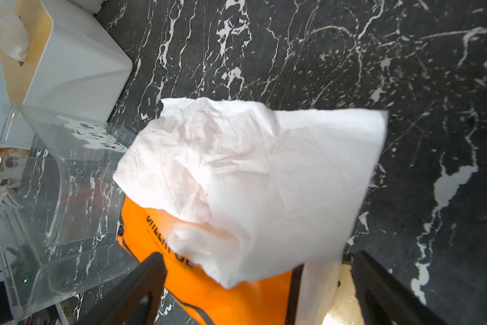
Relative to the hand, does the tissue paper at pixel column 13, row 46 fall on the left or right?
Left.
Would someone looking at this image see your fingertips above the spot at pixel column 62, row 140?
No.
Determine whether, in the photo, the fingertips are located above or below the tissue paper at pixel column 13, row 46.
Below.
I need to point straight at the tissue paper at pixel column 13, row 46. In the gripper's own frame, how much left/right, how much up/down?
30 cm to the left and 7 cm up.
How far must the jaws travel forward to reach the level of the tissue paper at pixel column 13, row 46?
About 21 cm.
